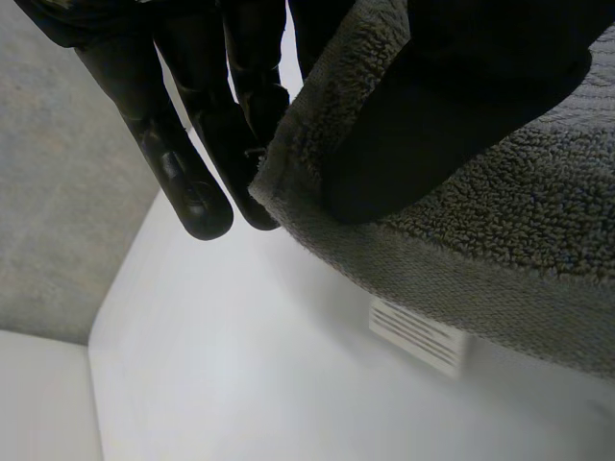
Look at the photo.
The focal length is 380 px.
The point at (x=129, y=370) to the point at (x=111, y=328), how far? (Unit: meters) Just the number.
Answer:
0.118
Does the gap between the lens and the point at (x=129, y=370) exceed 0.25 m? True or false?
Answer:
true
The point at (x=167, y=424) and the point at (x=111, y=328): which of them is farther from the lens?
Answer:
point at (x=111, y=328)
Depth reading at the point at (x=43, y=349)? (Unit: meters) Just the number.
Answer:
0.502
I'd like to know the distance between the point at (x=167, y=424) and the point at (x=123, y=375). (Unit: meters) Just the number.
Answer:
0.136
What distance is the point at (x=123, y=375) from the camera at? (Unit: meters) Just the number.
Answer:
0.410
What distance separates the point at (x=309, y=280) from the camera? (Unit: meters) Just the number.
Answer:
0.245
